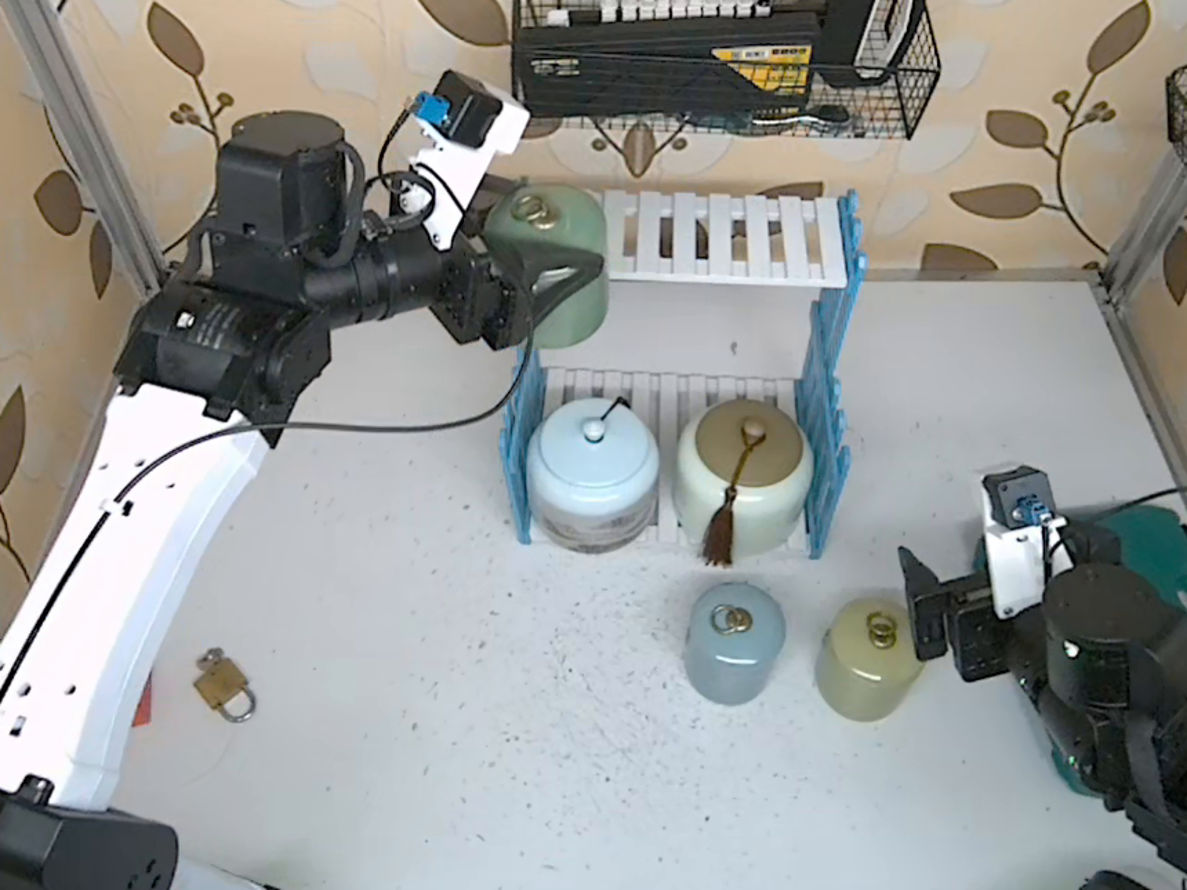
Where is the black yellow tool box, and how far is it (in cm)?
(635, 64), 84.3 cm
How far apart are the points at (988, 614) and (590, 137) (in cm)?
68.1
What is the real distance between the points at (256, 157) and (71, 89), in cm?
68.8
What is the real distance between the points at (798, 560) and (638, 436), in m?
0.215
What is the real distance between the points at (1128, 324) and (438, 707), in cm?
94.0
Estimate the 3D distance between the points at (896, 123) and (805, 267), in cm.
17.4
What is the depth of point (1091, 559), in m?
0.658
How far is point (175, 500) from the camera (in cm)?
45.5
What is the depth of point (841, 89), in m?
0.948
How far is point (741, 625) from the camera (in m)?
0.846
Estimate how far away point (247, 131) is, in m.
0.502
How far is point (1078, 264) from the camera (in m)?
1.255
